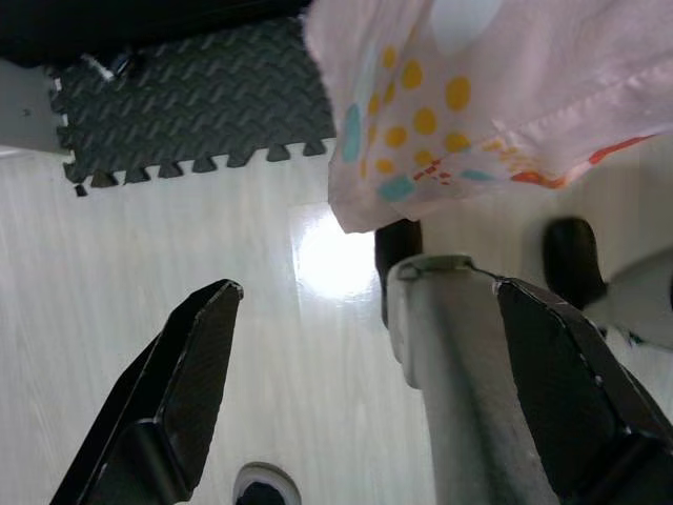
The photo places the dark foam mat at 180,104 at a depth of 61.3 cm.
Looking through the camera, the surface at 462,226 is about 63.1 cm away.
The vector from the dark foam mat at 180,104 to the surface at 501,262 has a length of 52.0 cm.
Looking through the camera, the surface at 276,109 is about 60.6 cm away.
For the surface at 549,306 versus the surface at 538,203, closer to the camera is the surface at 549,306.
